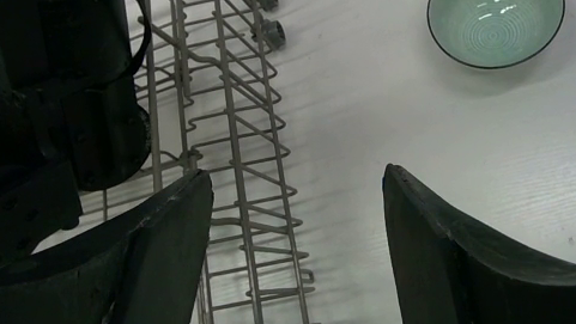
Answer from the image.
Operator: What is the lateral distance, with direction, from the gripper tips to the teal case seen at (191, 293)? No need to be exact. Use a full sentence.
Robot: I don't see a teal case.
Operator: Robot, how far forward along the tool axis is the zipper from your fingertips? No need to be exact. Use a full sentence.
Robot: I don't see any zipper in this image.
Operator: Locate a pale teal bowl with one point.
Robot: (495, 10)
